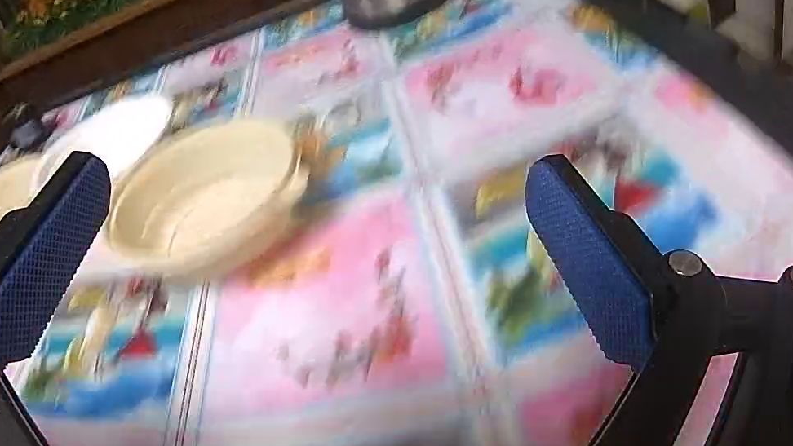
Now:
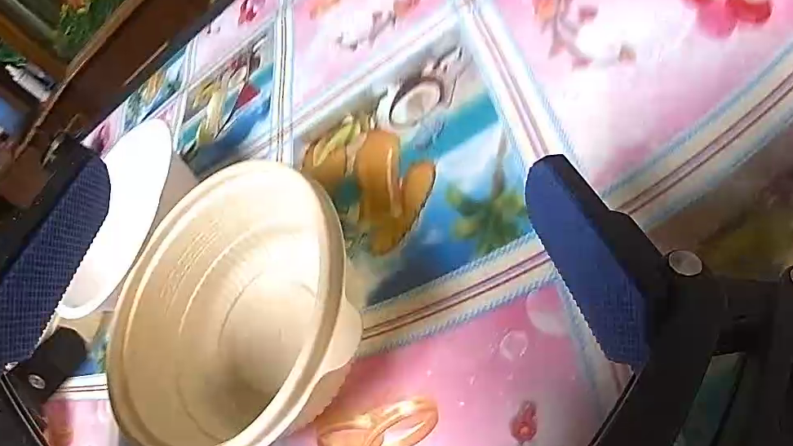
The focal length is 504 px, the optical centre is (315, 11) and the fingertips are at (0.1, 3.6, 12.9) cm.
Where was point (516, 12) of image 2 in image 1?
[415, 82]
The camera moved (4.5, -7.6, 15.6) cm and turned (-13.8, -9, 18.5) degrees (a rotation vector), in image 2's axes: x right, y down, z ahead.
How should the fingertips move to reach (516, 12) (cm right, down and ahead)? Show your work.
Match in image 1: (415, 82)
Lens distortion: small
Without the rotation = (415, 82) rotated by (13.8, 9, -18.5) degrees = (499, -88)
Parallax in y = -88 - 12 = -100 px
Pixels from centre = -88 - 11 = -99 px
Depth = (focal length · move down - pixels from centre · move ahead) / parallax = (504 · (-7.6) - (-99) · 15.6) / (-100) = (-3830.4 - (-1544.4)) / (-100) = -2286 / (-100) = 22.9 cm
Right of the camera ≈ 9.7 cm
Down from the camera ≈ 0.1 cm
From the fingertips = (right, down, depth) - fingertips = (9.7, 0.1, 22.9) - (0.1, 3.6, 12.9) = (9.6, -3.5, 10.0) cm
Would the fingertips close on that exact spot? no
